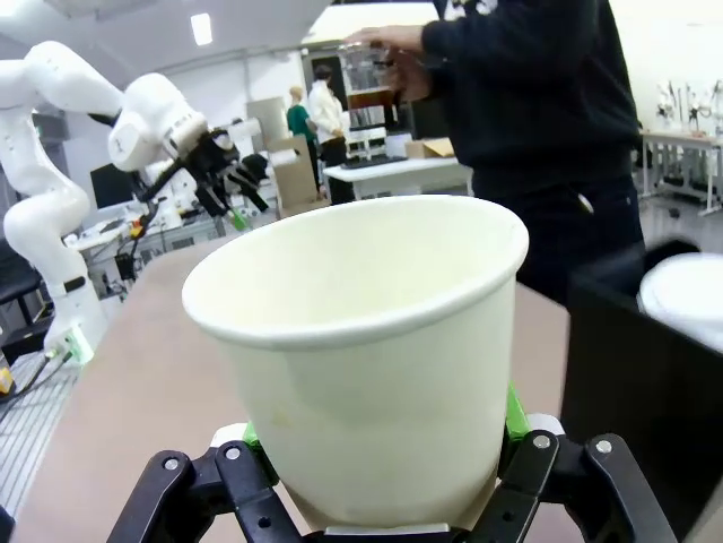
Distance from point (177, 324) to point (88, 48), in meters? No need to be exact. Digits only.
4.27
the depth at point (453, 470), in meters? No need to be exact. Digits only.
0.09
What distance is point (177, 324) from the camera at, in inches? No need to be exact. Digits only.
23
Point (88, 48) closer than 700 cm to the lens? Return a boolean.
True
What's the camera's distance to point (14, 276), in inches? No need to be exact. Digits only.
78
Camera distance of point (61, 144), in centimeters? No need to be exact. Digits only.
494
